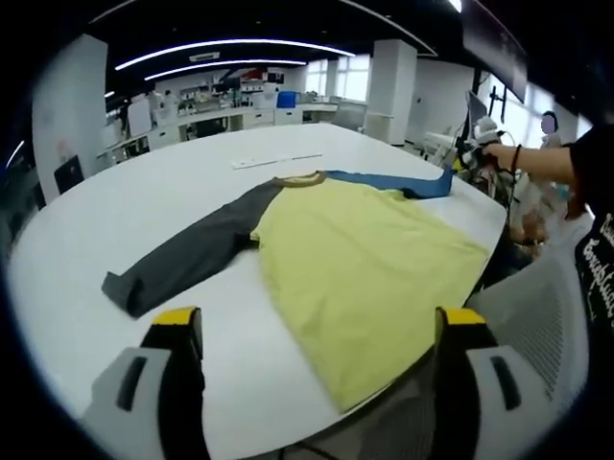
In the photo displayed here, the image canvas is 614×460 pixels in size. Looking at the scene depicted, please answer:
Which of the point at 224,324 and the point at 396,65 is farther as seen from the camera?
the point at 396,65

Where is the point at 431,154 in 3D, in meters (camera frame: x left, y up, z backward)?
(-1.782, 1.106, -2.626)

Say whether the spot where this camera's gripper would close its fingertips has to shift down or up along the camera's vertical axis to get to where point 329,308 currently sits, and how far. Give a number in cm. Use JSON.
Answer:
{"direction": "down", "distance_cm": 4.2}

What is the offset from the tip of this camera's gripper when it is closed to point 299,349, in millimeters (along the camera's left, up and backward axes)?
(13, -72, -51)

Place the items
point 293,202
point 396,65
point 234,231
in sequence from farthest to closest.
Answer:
point 396,65
point 293,202
point 234,231

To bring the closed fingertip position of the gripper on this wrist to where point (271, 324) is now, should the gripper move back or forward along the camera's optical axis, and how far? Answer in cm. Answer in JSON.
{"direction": "forward", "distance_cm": 7.0}

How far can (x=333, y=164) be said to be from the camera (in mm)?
591

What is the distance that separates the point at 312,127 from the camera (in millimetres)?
1089

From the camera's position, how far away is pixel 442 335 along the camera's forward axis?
0.07 meters

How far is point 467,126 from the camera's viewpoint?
2.217 ft

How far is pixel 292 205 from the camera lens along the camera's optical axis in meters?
0.38

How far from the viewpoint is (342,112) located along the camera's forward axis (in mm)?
2523

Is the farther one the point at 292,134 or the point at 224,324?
the point at 292,134

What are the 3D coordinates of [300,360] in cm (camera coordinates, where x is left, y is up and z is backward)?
(1.5, -13.0, -16.5)

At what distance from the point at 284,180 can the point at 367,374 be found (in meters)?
0.41

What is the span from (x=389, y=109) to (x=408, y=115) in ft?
1.94

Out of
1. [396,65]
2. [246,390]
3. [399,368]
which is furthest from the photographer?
[396,65]

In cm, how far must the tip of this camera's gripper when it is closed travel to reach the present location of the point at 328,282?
12.5

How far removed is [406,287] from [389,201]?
221 mm

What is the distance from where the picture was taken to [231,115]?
79.00 inches

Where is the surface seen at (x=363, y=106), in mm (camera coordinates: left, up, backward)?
(-659, 1667, -2421)

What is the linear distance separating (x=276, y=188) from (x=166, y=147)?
88.4cm

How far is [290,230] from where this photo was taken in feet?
1.05

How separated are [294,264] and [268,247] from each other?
0.160 ft

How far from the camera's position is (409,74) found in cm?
314.2

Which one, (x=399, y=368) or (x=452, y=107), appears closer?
(x=399, y=368)

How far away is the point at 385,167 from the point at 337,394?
624 mm
